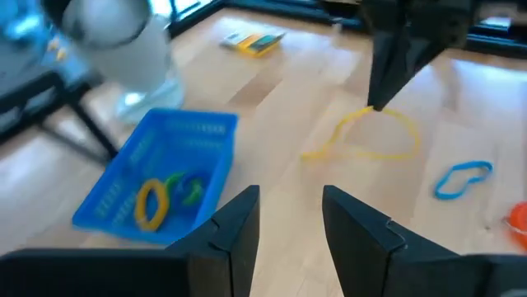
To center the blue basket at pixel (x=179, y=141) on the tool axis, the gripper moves 12.1 centimeters left and 4.9 centimeters down.
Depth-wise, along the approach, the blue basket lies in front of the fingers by 22.7 centimeters.
